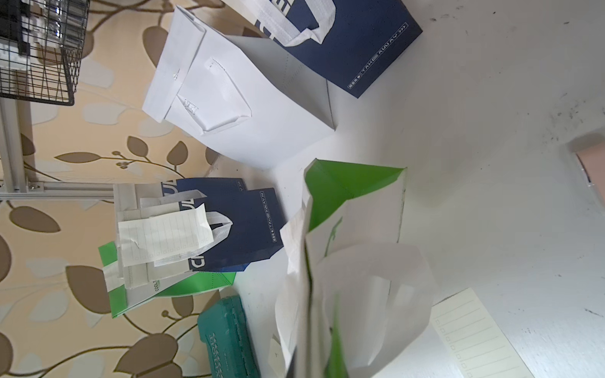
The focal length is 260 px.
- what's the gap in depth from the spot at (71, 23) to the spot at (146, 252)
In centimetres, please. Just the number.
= 13
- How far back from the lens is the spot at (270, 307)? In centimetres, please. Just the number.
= 59
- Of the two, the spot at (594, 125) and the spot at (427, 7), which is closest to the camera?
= spot at (594, 125)
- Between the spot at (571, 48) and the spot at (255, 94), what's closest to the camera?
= spot at (571, 48)
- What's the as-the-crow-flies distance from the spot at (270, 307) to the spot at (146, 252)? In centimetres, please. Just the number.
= 29
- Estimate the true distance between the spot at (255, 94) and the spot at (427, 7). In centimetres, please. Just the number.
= 26
